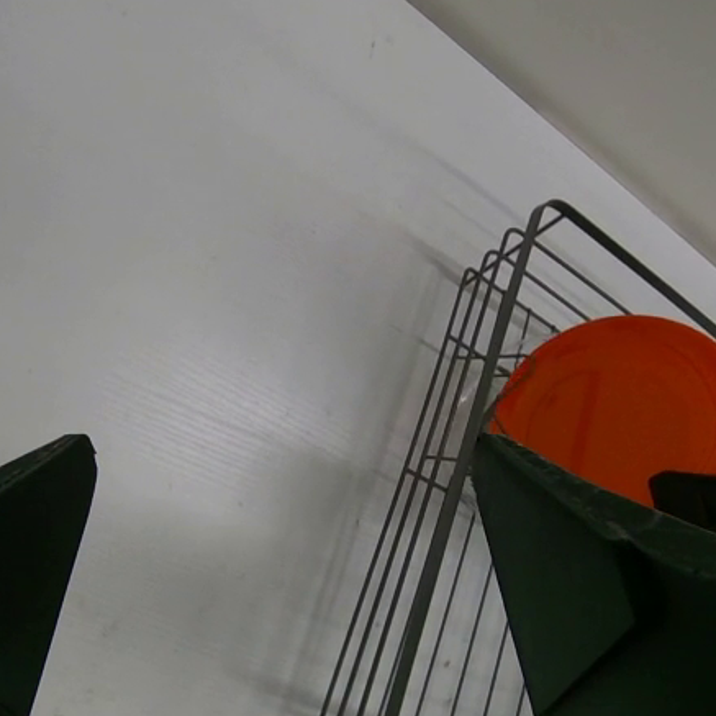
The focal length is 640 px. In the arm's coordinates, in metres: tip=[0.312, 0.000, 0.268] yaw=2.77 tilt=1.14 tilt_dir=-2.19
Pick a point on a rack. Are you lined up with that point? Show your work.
Rack: pixel (425, 684)
Spot straight below the gripper: (90, 480)
Gap right in the picture ≈ 0.242 m
Gap up in the picture ≈ -0.146 m
Picture right, in the arm's axes = (cos(yaw), sin(yaw)) = (cos(2.77), sin(2.77)) = (-0.932, 0.363)
Picture up, in the arm's axes = (-sin(yaw), cos(yaw)) = (-0.363, -0.932)
Move = gap right × picture right + gap up × picture up = 0.242 × (-0.932, 0.363) + (-0.146) × (-0.363, -0.932) = (-0.173, 0.224) m
Goal = tip + move = (0.312, 0.000) + (-0.173, 0.224) = (0.139, 0.224) m
Distance to move = √((-0.173)² + 0.224²) = 0.283 m
Lined up (within 0.02 m)? 0.283 ≥ 0.02, so no
